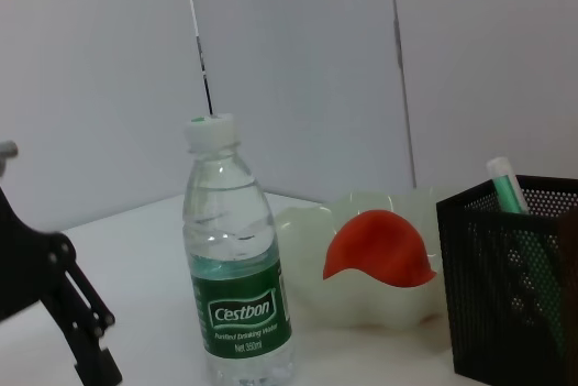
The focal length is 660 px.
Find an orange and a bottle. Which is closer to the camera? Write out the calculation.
Orange: at (376, 249), depth ≈ 50.0 cm
Bottle: at (235, 277), depth ≈ 40.6 cm
Depths: 40.6 < 50.0
Answer: bottle
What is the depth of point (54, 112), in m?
0.91
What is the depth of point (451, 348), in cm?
44.4
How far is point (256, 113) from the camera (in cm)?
92.6
